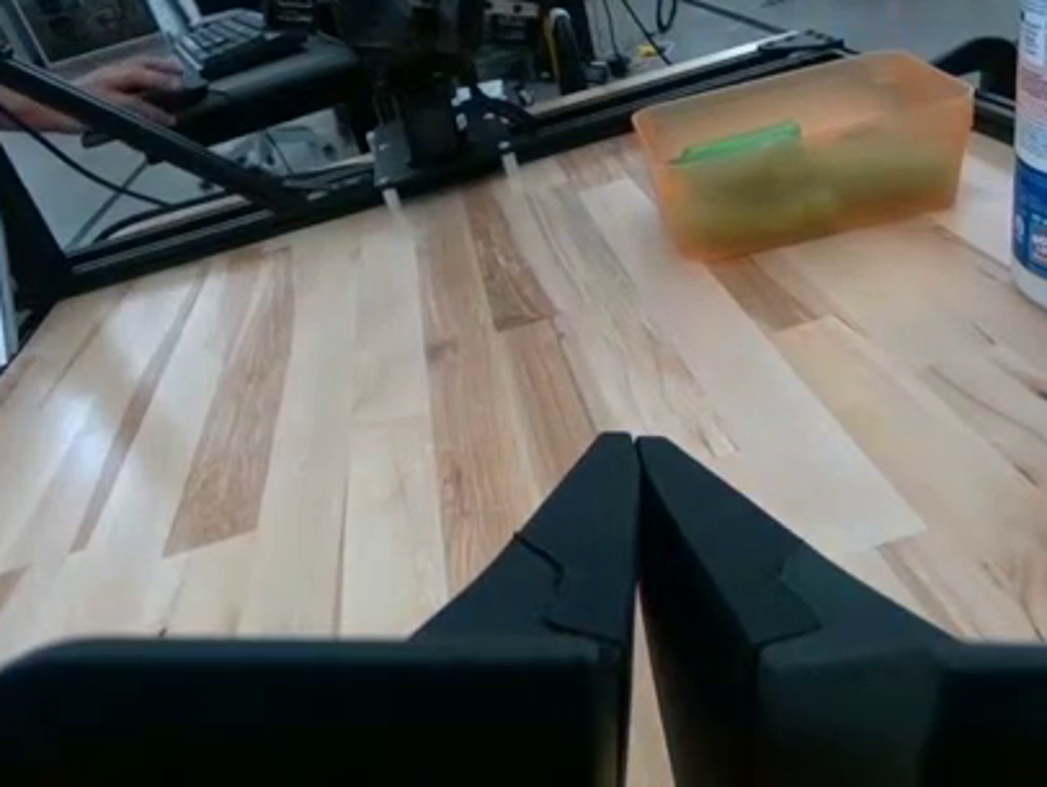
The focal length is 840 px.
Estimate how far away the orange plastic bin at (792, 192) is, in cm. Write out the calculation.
Real size ≈ 18.2 cm
Edge pixels: (655, 189), (971, 115)
Apparent size = sqrt((971 - 655)^2 + (189 - 115)^2) = 325 px
Distance from the camera = focal length * real size / apparent size = 840 * 18.2 / 325 = 47.0 cm
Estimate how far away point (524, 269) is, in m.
0.564
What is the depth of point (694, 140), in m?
0.590
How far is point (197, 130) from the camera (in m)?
1.072
